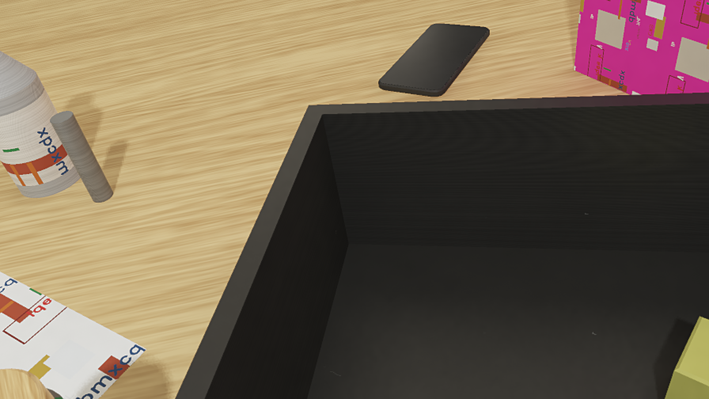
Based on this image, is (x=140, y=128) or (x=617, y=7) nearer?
(x=617, y=7)

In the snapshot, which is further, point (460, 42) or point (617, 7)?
point (460, 42)

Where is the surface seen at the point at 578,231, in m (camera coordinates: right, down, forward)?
(0.155, 0.022, 0.411)

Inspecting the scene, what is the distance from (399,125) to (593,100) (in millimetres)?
117

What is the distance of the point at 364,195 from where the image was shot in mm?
426

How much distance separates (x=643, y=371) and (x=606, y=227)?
10.2cm

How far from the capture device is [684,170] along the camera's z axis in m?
0.366

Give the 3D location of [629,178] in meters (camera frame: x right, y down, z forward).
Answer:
(0.174, -0.013, 0.376)

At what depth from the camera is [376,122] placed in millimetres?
384

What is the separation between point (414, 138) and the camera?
1.268ft

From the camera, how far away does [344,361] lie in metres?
0.377

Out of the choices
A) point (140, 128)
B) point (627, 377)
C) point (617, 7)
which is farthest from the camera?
point (140, 128)

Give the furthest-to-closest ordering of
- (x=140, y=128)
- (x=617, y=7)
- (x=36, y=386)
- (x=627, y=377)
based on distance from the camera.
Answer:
(x=140, y=128), (x=617, y=7), (x=627, y=377), (x=36, y=386)

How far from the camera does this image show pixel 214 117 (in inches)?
25.66

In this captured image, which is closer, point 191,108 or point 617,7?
point 617,7

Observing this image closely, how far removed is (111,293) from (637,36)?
1.635 feet

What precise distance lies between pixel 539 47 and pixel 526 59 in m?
0.033

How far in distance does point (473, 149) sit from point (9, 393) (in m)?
0.284

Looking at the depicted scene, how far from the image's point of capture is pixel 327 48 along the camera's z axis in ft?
2.450

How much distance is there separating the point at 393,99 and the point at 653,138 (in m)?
0.312

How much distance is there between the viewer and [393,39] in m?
0.739

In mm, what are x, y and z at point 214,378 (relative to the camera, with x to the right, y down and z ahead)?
(-57, 72, 240)

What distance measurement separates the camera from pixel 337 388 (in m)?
0.362
